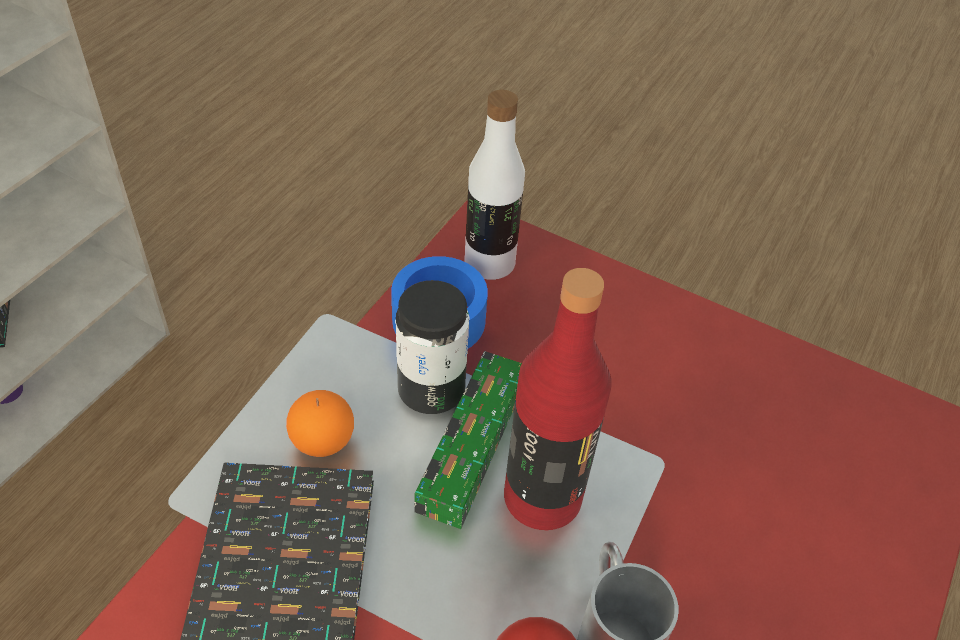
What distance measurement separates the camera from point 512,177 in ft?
3.275

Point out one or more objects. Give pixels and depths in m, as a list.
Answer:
- jar (432, 346): 0.887 m
- mug (628, 602): 0.826 m

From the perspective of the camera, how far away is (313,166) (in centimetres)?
256.7

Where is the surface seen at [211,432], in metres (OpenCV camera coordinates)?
(-0.563, 0.236, 2.004)

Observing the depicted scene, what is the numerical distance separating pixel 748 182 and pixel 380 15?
1.289 metres

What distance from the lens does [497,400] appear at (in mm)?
948

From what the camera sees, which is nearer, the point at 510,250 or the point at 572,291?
the point at 572,291

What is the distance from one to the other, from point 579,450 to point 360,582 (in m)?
0.234

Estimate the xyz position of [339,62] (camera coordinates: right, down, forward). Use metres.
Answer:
(-0.423, -0.776, 2.880)

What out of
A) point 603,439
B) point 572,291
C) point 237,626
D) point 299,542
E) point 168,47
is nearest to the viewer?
point 572,291

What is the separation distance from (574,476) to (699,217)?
1794 mm

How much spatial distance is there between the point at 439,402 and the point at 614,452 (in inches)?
7.18

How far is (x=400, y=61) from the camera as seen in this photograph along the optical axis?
2898mm

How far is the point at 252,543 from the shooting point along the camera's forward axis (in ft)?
2.803

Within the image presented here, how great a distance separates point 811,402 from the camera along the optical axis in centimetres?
101.1

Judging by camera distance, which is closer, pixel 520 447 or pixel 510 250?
pixel 520 447

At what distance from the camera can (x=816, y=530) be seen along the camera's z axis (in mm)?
912

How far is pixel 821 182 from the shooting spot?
8.608 ft
